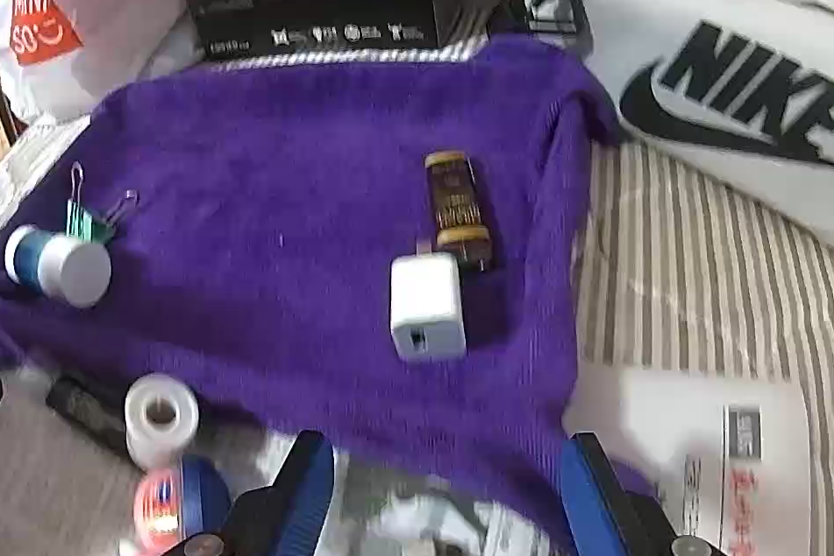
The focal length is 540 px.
**Question:** A card covers exactly one half of the image, right or left. Which half must it be if the part of the sling bag at (x=831, y=62) is showing?
**Answer:** left

**Question:** If a laser pointer held at the tape roll put its dot on the lighter, in which direction across the image was it shining, right or left?
**Answer:** right

**Question:** If you removed whichever of the tape roll or the charger plug is further right in the image, which would remain?
**Answer:** the tape roll

